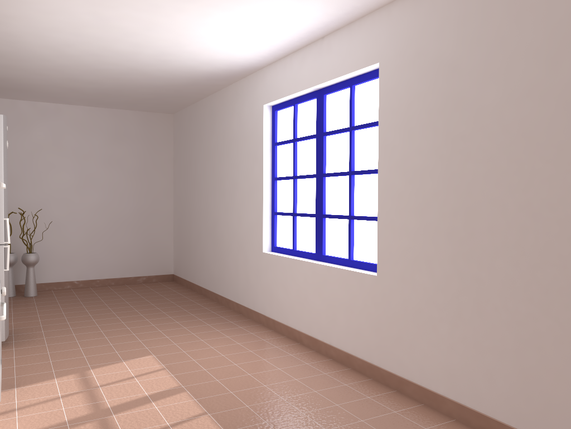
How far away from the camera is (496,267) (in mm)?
2530

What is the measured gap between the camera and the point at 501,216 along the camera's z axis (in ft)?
8.21

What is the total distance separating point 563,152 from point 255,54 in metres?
2.85

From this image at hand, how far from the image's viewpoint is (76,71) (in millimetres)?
4953

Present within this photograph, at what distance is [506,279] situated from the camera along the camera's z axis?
8.15 feet

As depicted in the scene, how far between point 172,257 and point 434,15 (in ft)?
18.2

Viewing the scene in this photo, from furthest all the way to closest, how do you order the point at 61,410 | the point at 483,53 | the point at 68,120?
the point at 68,120 → the point at 61,410 → the point at 483,53

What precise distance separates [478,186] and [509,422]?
120 cm

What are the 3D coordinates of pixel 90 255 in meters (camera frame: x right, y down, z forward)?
(-2.71, 0.57, 6.89)

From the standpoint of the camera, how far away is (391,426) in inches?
105

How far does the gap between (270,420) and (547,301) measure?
1553mm

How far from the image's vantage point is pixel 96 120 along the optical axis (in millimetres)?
6881

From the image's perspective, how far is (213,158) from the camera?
5.99m

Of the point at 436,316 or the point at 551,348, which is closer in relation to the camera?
the point at 551,348

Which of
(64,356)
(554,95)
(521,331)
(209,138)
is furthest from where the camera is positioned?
(209,138)

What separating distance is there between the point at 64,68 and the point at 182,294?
302 centimetres

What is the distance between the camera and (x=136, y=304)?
5.74 metres

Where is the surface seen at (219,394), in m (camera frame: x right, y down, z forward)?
(-0.41, 1.13, 3.09)

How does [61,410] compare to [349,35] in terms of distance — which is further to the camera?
[349,35]

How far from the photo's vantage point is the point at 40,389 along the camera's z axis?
10.4ft

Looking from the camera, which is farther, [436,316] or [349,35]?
[349,35]

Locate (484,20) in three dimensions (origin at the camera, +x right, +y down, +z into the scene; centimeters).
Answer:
(104, -101, 258)

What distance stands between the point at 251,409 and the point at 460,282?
1.40 meters
